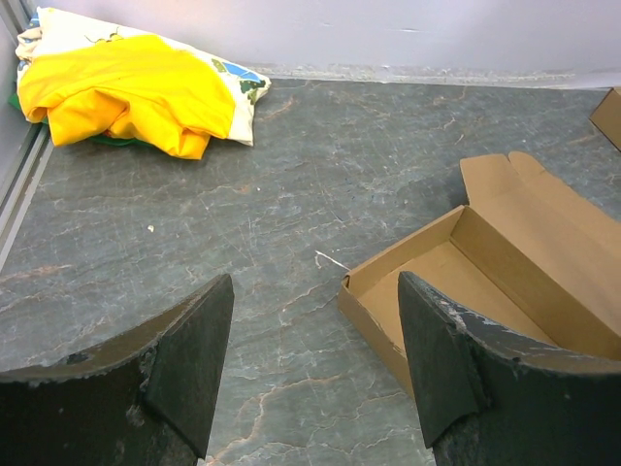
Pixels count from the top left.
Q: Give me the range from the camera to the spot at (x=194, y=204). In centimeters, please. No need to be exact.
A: I'd estimate 48 centimeters.
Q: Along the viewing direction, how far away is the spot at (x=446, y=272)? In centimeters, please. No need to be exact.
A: The camera is 46 centimeters from the spot at (x=446, y=272).
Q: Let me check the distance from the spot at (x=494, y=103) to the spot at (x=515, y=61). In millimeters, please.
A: Somewhere around 103 millimeters.
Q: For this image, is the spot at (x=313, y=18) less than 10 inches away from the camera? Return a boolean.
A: false
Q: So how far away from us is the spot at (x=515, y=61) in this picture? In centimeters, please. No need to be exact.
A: Roughly 71 centimeters.
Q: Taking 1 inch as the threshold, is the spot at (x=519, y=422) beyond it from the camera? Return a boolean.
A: true
